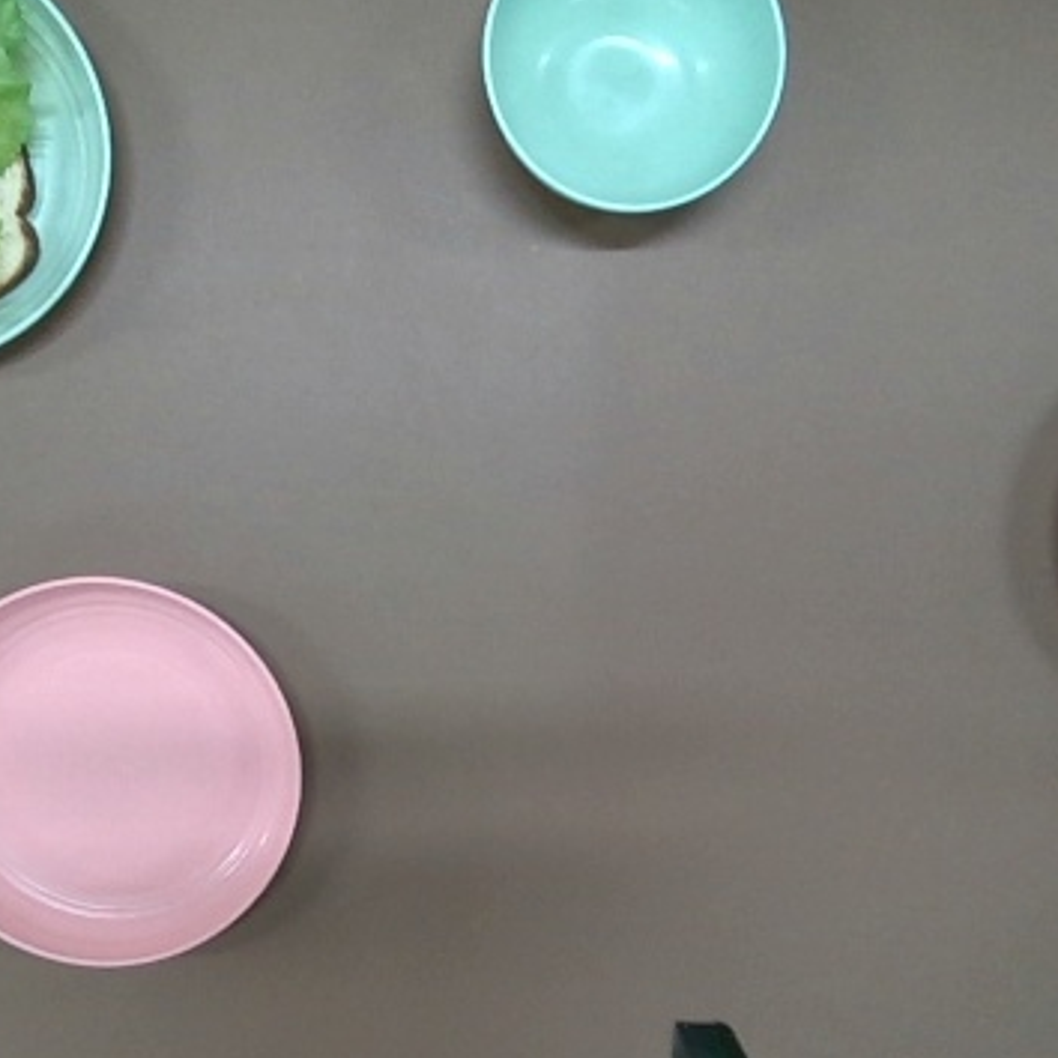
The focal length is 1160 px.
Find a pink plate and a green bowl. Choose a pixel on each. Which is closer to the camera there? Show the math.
Pink plate: pixel (103, 778), depth ≈ 59.6 cm
Green bowl: pixel (632, 28), depth ≈ 53.9 cm
Compare the depths: 53.9 < 59.6
Answer: green bowl
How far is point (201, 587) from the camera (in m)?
0.589
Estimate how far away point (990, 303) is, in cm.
57.6
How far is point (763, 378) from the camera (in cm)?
57.9
